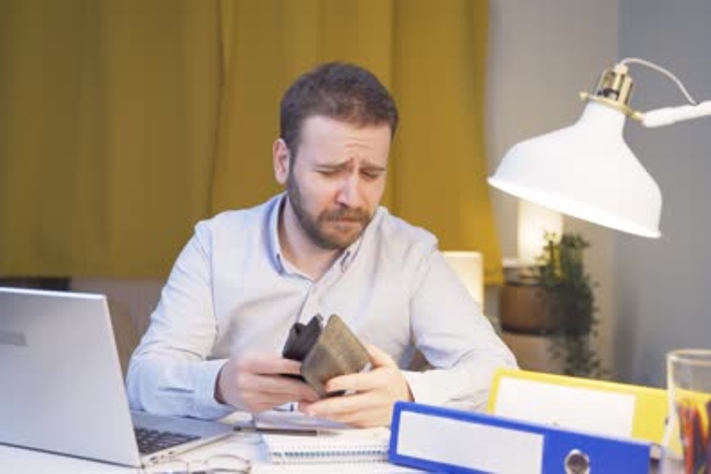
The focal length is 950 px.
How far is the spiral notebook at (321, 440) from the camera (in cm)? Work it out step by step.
Edges: (259, 436), (389, 436)
True size across the line of sight ~ 17.1 cm
Apparent size = 389 - 259 = 130 px
Distance = focal length * true size / apparent size = 950 * 17.1 / 130 = 125.0 cm
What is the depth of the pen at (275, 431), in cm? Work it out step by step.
Edges: (233, 428), (316, 433)
True size across the line of sight ~ 12.1 cm
Apparent size = sqrt((316 - 233)**2 + (433 - 428)**2) = 83 px
Distance = focal length * true size / apparent size = 950 * 12.1 / 83 = 138.5 cm
